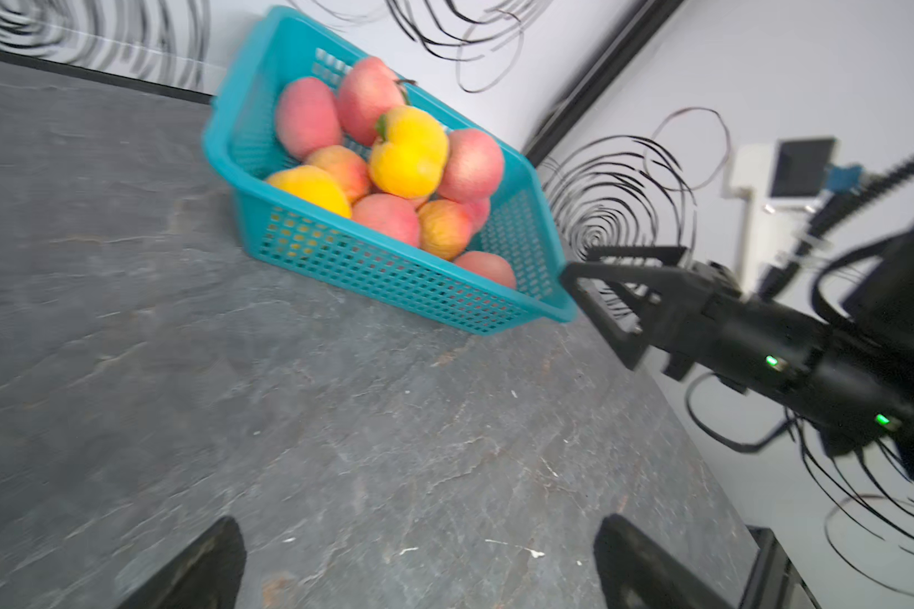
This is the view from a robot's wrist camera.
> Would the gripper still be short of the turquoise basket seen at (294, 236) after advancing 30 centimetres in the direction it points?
No
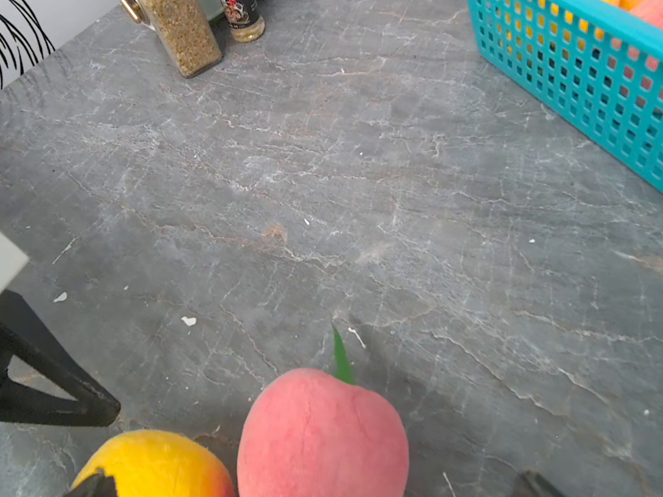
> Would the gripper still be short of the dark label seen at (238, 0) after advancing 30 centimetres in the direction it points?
Yes
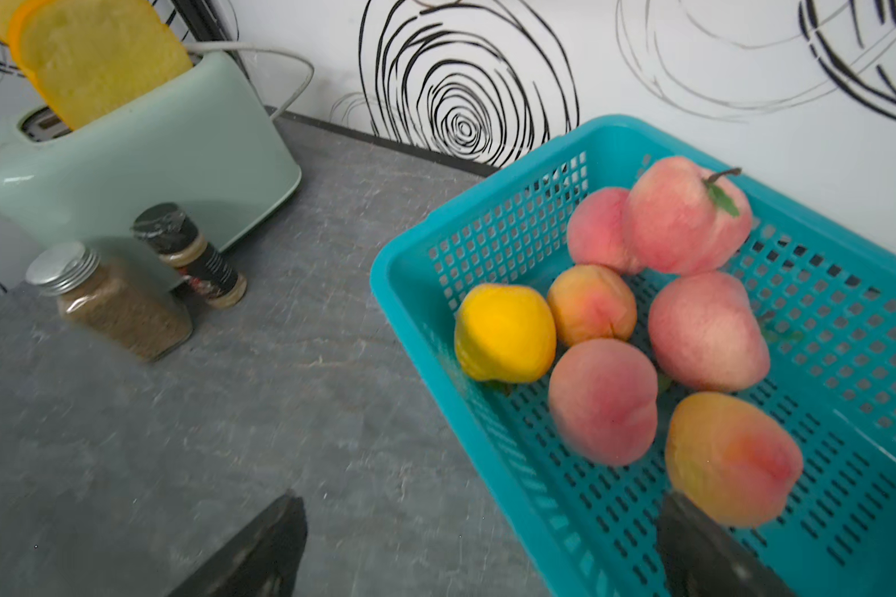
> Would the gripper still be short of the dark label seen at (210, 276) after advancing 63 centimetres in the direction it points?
No
